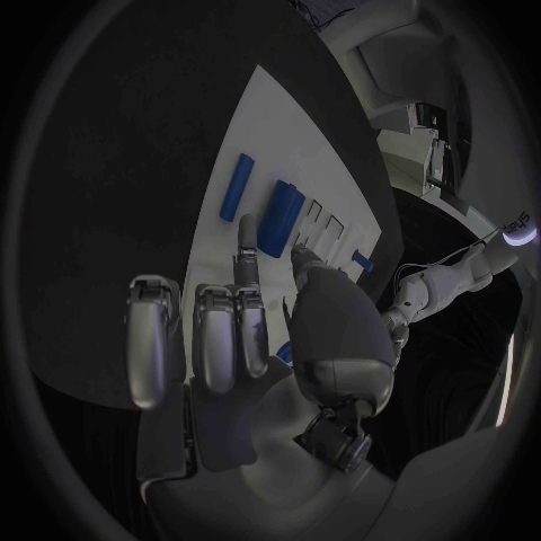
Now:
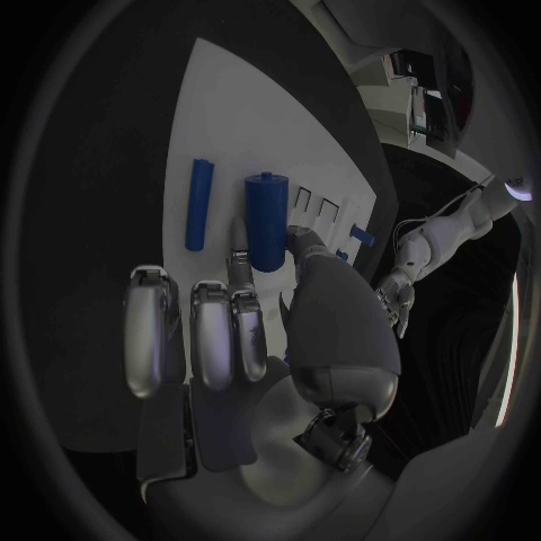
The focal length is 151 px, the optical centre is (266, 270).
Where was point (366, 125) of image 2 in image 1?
[379, 166]
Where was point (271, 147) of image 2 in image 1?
[296, 163]
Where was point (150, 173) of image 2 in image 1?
[206, 150]
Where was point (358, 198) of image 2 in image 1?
[364, 228]
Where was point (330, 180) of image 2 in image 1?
[340, 204]
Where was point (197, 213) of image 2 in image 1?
[236, 192]
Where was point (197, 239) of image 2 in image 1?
[230, 213]
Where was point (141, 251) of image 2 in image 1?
[183, 207]
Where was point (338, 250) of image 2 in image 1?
[340, 268]
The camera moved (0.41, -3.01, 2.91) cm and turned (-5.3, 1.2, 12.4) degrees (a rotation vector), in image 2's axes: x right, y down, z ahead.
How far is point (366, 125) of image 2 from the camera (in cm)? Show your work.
Same point in image 1: (379, 166)
Lens distortion: too large to triangulate
Estimated depth ≈ 18.6 cm
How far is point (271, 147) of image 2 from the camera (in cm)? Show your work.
Same point in image 1: (296, 163)
Lens distortion: too large to triangulate
Estimated depth ≈ 12.2 cm
